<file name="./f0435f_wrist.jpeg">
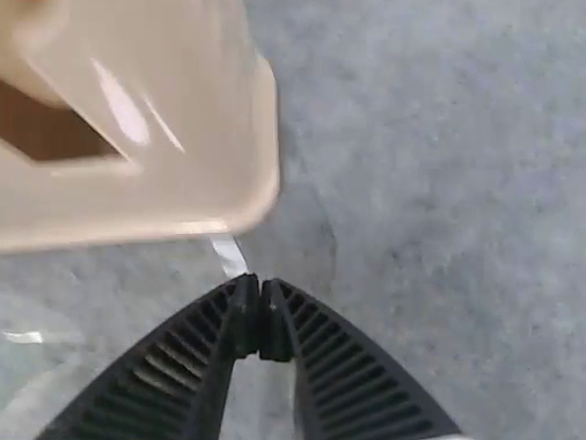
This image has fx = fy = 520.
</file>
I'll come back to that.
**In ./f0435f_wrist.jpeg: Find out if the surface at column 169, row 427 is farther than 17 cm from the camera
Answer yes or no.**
No

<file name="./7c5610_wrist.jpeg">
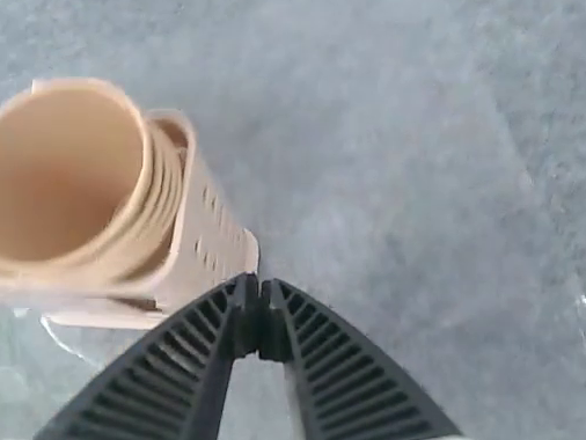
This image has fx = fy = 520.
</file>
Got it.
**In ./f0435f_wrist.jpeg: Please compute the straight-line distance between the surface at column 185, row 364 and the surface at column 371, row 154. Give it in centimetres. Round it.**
Approx. 11 cm

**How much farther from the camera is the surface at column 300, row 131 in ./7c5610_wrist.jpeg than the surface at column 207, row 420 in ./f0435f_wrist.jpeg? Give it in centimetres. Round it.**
29 cm

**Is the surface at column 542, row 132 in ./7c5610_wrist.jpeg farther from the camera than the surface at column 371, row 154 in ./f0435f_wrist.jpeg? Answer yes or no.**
Yes

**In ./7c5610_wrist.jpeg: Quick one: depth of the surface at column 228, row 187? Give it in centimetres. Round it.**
Approx. 38 cm

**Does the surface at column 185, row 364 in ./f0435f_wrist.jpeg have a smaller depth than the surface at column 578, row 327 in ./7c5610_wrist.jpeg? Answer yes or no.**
Yes

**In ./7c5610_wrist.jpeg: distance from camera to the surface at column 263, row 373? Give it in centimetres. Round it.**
Approx. 33 cm

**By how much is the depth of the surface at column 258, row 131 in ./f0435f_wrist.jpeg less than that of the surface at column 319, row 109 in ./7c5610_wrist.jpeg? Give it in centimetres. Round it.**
22 cm

